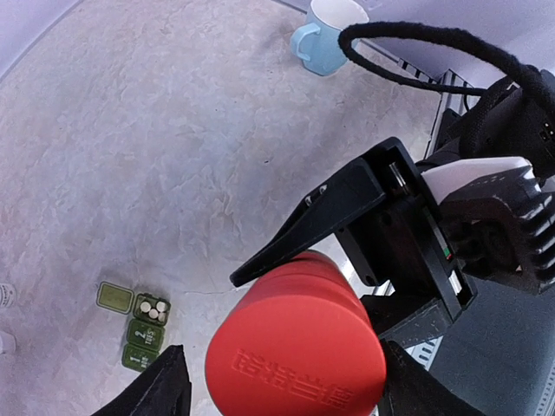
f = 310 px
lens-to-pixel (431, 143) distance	17.6 in
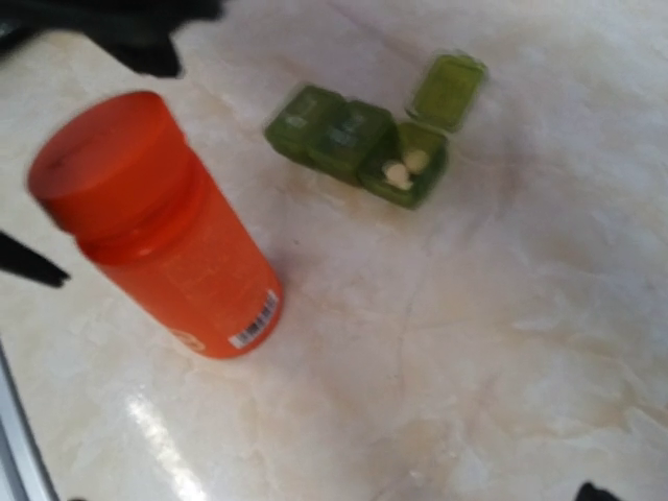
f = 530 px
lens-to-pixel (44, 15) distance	2.4 in
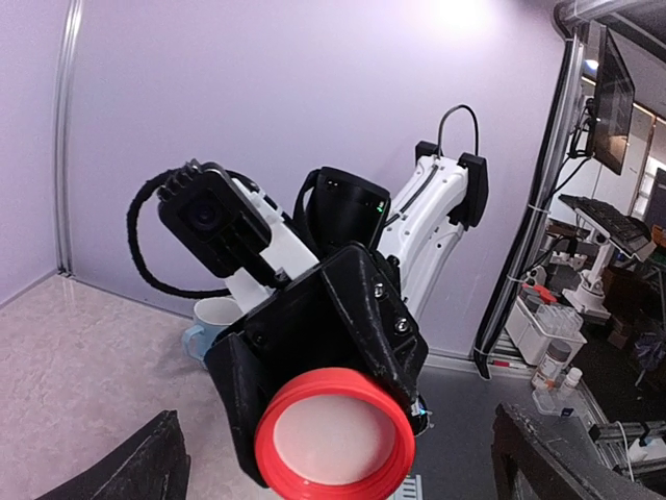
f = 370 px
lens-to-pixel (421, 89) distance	23.1 in
